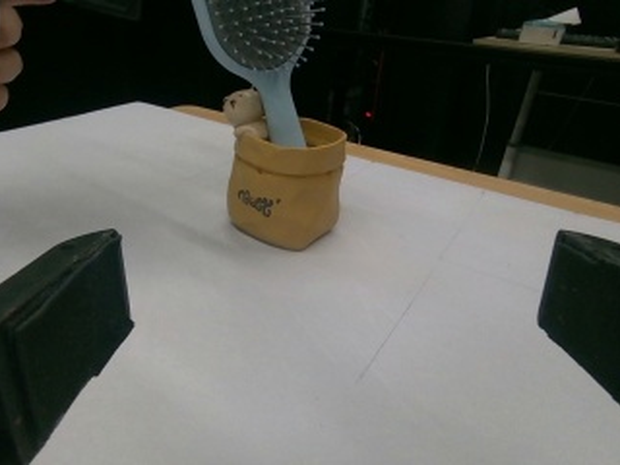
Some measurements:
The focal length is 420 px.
Query: Is the spot at (431,239) located more distant from the camera compared to the pot at (285,183)? Return a boolean.
Result: true
Query: Is the spot at (518,163) located more distant from the camera compared to the spot at (572,206)? Return a boolean.
Result: true
Query: Is the spot at (493,134) located more distant from the camera compared to the brush at (262,37)? Return a boolean.
Result: true
Query: Is the spot at (64,140) located more distant from the camera compared to the spot at (380,341)? Return a boolean.
Result: true
Query: depth of the spot at (287,30)
Result: ~9.7 in
